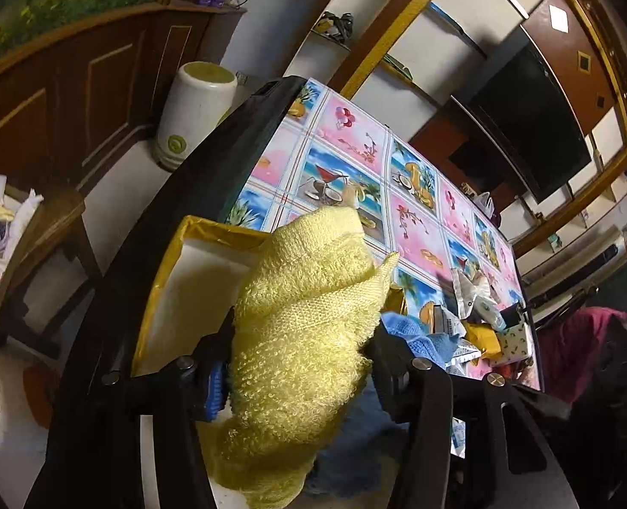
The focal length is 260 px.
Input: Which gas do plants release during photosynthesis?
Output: Oxygen.
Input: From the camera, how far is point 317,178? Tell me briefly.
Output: Depth: 31.2 cm.
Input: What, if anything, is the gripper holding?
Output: It is holding a bunched-up yellow cloth that looks like a towel.
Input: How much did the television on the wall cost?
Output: Can't tell from the photo.
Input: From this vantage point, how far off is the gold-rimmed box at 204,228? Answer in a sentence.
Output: I'd say 15.2 cm.
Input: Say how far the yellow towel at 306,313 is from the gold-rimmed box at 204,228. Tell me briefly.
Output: Looks like 10.1 cm.
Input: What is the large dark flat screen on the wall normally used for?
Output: Watching shows and videos.
